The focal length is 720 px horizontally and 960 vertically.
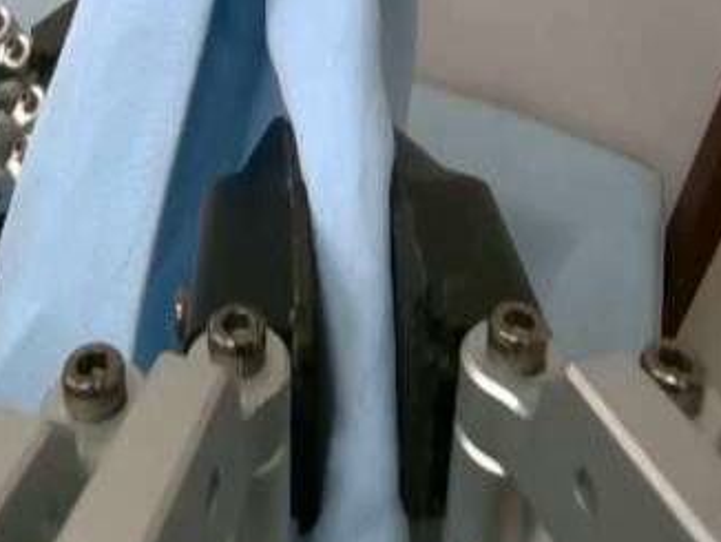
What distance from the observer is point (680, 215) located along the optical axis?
0.823 m

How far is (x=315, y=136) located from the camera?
127 millimetres

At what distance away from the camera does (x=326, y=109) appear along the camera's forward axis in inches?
5.03

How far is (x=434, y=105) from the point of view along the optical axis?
0.846 m

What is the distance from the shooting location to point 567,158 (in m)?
0.830

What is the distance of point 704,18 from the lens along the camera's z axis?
2.397 ft

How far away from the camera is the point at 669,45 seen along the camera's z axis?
753 mm

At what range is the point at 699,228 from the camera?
0.789 metres

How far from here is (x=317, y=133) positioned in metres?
0.127
